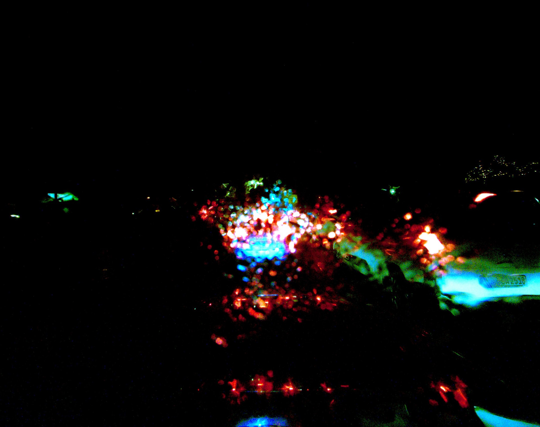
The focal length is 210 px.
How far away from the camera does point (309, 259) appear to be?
715 cm

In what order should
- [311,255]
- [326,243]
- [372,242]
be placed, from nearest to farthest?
[372,242] → [311,255] → [326,243]

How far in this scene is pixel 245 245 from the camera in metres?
5.78

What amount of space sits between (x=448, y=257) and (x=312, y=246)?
7.49 meters

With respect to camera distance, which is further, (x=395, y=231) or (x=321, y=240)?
(x=321, y=240)

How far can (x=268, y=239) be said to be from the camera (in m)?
5.72

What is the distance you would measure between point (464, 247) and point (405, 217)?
2.31ft

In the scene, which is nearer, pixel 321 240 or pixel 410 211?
pixel 410 211

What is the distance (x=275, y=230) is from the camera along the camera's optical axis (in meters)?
5.76

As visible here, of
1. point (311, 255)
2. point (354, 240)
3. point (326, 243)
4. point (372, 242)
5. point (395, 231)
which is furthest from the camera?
point (326, 243)

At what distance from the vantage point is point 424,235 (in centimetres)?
269

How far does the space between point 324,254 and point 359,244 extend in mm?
3566

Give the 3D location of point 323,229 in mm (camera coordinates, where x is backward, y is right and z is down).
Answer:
(-9865, 2518, 734)

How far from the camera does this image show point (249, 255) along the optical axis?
5.64 m

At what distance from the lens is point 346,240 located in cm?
534

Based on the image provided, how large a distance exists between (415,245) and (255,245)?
3.76 meters

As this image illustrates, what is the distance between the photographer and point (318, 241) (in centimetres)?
987

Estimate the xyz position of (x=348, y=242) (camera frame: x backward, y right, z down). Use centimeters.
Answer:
(-523, 195, 72)

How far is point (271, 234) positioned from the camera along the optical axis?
577 cm

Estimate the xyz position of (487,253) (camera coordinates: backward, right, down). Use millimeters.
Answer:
(-2529, 2638, 481)

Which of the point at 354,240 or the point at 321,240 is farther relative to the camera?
the point at 321,240

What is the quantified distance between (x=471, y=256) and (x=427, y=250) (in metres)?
0.50

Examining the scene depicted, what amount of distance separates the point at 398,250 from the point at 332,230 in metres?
6.75
